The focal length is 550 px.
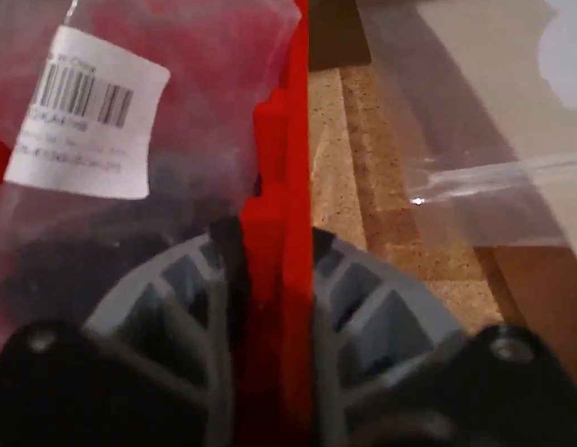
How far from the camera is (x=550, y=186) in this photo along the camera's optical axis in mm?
134

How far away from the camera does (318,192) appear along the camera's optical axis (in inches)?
7.96

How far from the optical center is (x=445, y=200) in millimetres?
135

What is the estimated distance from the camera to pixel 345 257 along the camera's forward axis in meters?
0.109

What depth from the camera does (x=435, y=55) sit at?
179 millimetres

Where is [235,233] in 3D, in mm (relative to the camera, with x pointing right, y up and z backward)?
(-11, -3, -119)

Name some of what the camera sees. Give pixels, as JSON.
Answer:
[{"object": "red bin", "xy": [287, 77]}]

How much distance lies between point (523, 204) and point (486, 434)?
77 mm

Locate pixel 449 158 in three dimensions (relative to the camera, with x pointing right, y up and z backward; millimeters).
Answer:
(43, 16, -145)

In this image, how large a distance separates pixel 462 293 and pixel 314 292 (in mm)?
83

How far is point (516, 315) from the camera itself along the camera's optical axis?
0.159m

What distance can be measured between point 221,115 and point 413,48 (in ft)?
0.269

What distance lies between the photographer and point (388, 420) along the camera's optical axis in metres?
0.071

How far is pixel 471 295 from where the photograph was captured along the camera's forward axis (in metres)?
0.169
